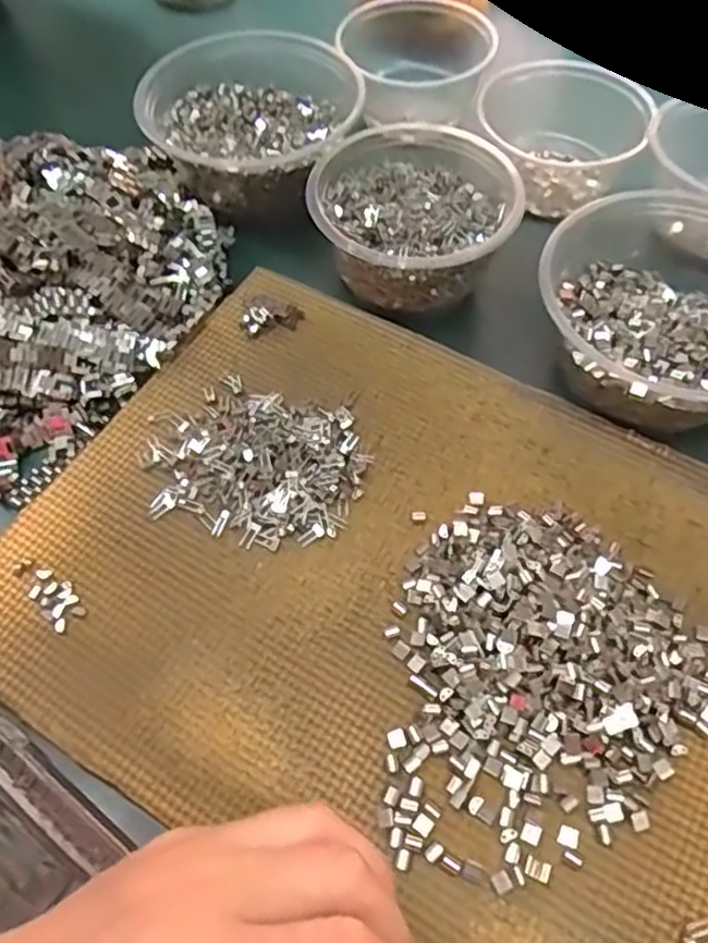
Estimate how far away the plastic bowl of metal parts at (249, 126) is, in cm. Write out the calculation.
Edges: (133, 111), (362, 111)
Real size ≈ 14.7 cm
Size in the image = 362 - 133 = 229 px
Focal length ≈ 720 px
Depth = focal length × real size / size in the image = 720 × 14.7 / 229 = 46.2 cm
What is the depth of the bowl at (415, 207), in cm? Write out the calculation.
Edges: (306, 207), (525, 207)
Real size ≈ 12.6 cm
Size in the image = 525 - 306 = 219 px
Depth = focal length × real size / size in the image = 720 × 12.6 / 219 = 41.4 cm
